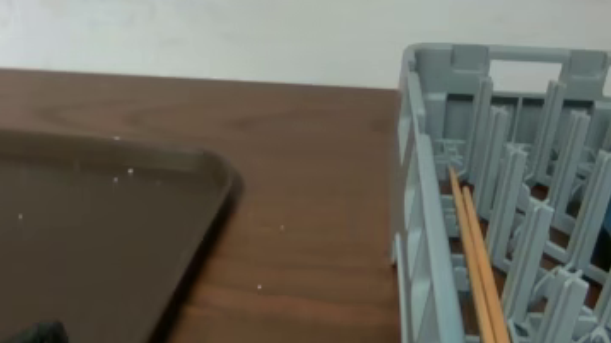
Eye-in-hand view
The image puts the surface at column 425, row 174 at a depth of 0.275 m.
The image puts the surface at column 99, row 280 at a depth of 0.353 m.
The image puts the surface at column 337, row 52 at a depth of 0.594 m.
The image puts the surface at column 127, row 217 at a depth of 0.409 m.
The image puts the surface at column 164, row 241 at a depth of 0.386 m.
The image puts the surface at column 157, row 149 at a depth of 0.472 m.
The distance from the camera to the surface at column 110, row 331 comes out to 0.318 m.
